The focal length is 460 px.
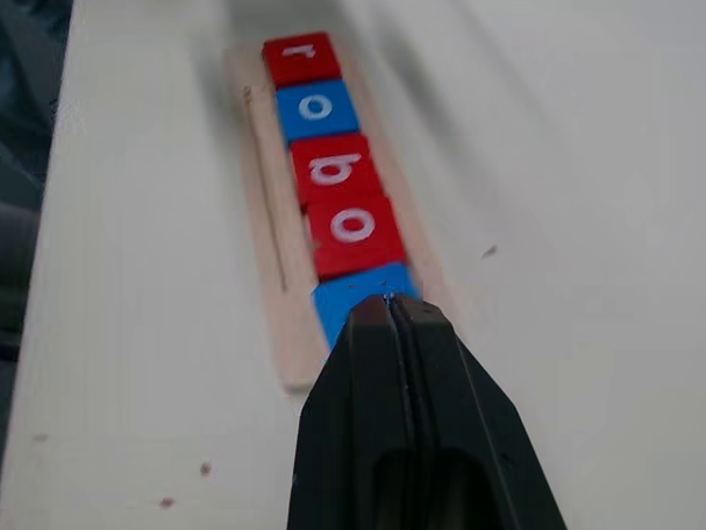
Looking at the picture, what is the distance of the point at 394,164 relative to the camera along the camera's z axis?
188 millimetres

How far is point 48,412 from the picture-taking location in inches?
5.52

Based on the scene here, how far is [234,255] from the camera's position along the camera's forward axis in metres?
0.168

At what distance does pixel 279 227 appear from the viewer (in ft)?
0.561

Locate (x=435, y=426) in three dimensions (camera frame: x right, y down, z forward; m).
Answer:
(0.011, 0.022, 0.061)

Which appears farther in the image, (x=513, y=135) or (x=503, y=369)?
(x=513, y=135)

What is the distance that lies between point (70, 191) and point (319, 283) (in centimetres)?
11.2

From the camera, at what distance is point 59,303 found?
0.519 feet

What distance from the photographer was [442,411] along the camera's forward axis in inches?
2.47

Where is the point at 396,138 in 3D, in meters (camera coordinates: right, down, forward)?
(0.019, -0.055, 0.199)

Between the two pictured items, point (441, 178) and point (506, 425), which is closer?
point (506, 425)

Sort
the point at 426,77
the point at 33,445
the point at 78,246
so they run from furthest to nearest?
the point at 426,77 > the point at 78,246 > the point at 33,445

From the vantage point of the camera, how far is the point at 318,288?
5.98 inches

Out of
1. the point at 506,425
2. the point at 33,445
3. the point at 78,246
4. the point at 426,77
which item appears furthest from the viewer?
the point at 426,77

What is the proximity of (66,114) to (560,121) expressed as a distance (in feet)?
0.727

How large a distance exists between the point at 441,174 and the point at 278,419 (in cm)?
11.5

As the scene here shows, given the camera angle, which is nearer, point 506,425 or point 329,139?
point 506,425

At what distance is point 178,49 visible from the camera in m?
0.224

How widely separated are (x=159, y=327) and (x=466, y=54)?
19.0cm

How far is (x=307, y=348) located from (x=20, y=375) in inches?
3.71

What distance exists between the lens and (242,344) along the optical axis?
0.499ft

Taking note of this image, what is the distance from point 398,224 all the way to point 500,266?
41mm

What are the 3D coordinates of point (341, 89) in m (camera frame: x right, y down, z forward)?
(-0.005, -0.076, 0.198)
